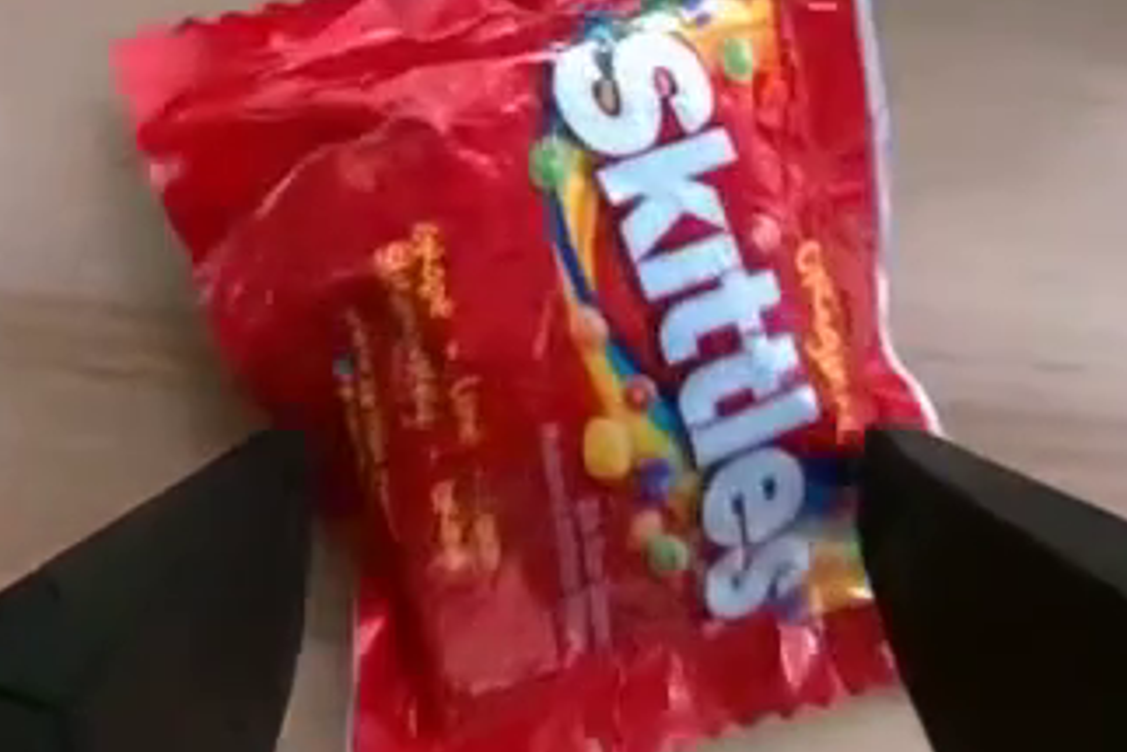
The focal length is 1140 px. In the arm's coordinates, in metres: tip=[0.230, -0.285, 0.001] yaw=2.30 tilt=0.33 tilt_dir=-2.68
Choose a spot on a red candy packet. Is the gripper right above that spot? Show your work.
Red candy packet: pixel (544, 403)
Where the gripper would land: (604, 468)
Gap right in the picture ~ -0.007 m
Gap up in the picture ~ 0.007 m
Picture right, in the arm's axes = (cos(yaw), sin(yaw)) = (cos(2.30), sin(2.30)) = (-0.666, 0.746)
Picture up, in the arm's axes = (-sin(yaw), cos(yaw)) = (-0.746, -0.666)
Move = gap right * picture right + gap up * picture up = -0.007 * (-0.666, 0.746) + 0.007 * (-0.746, -0.666) = (-0.001, -0.010) m
Target = tip + move = (0.230, -0.285) + (-0.001, -0.010) = (0.229, -0.295) m
Distance to move = sqrt((-0.001)**2 + (-0.010)**2) = 0.010 m
Lined up (within 0.02 m)? 0.010 < 0.02, so yes
